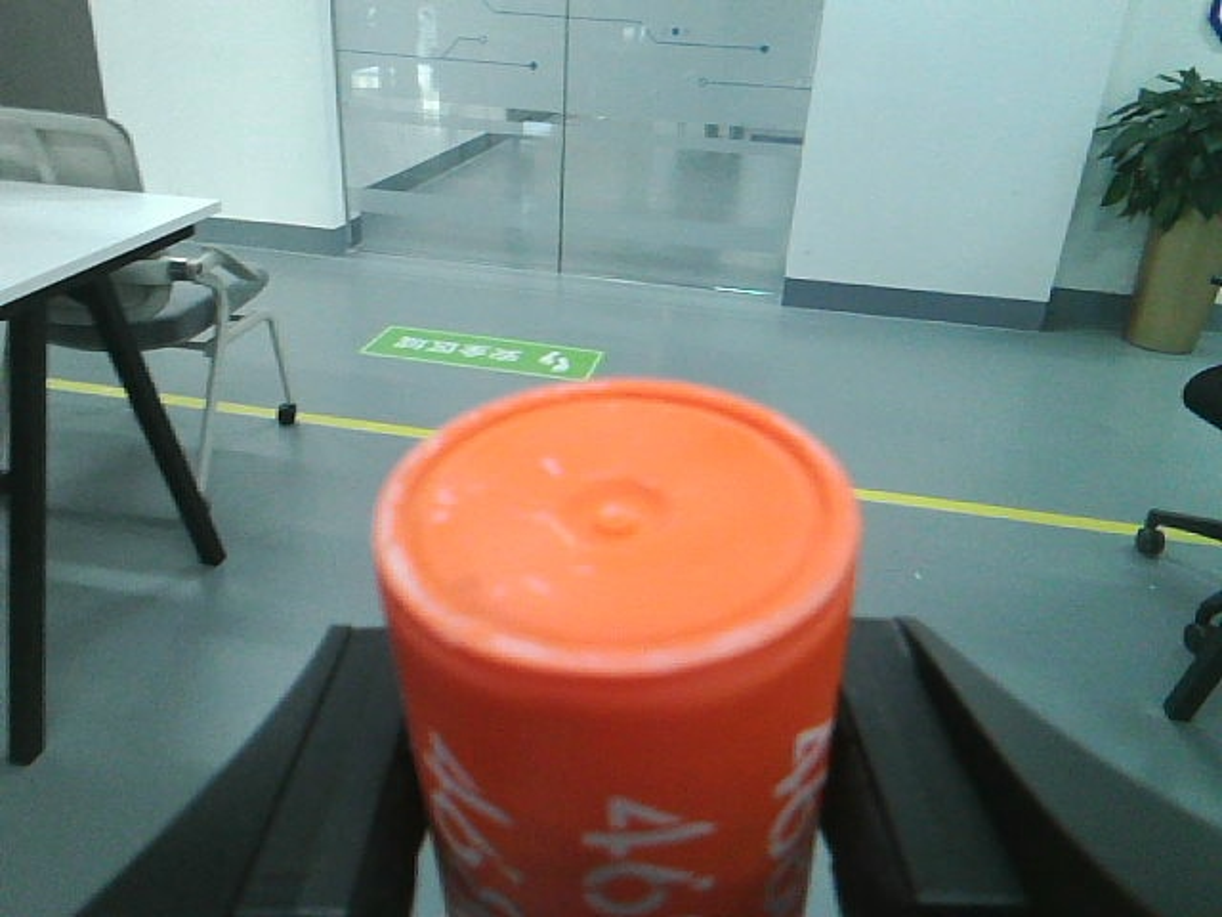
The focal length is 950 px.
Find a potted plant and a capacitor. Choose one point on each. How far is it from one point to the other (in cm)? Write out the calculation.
Potted plant: pixel (1165, 155), depth ≈ 312.0 cm
Capacitor: pixel (615, 554), depth ≈ 8.1 cm
Difference in the image plane ≈ 201.1 cm
Depth difference = 312.0 - 8.1 = 303.9 cm
Distance = √(difference in the image plane² + depth difference²) = √(201.1² + 303.9²) = 364.4 cm
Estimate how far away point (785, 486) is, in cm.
8.8
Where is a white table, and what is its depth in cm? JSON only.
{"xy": [77, 218], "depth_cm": 152.3}
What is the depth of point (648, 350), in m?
3.14
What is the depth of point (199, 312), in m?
1.94
